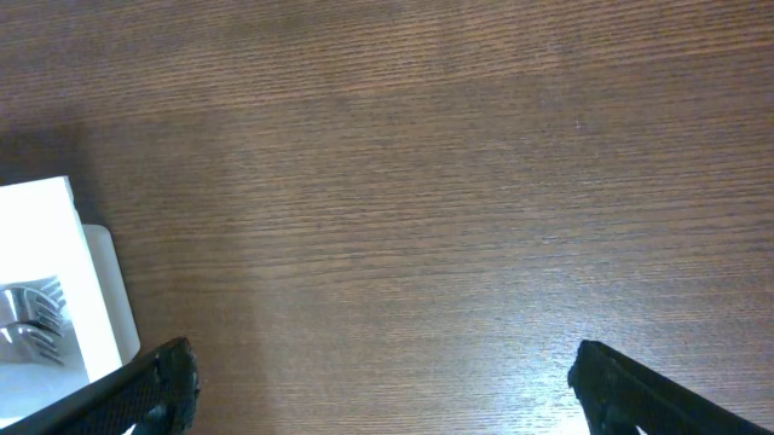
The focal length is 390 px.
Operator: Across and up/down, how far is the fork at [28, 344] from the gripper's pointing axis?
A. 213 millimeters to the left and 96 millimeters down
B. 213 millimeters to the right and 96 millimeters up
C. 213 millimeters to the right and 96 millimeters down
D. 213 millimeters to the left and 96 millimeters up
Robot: A.
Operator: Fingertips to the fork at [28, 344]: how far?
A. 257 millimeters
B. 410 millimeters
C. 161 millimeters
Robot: A.
